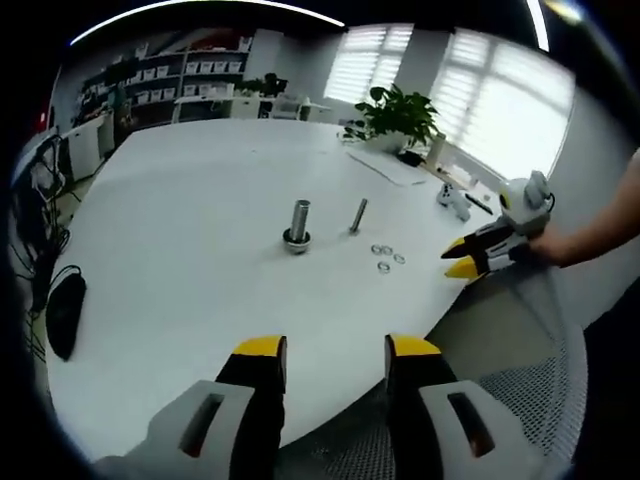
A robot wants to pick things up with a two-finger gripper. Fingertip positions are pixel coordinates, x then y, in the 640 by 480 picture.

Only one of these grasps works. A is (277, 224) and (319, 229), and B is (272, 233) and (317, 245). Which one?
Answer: A

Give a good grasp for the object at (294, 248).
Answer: [[277, 221], [319, 230]]

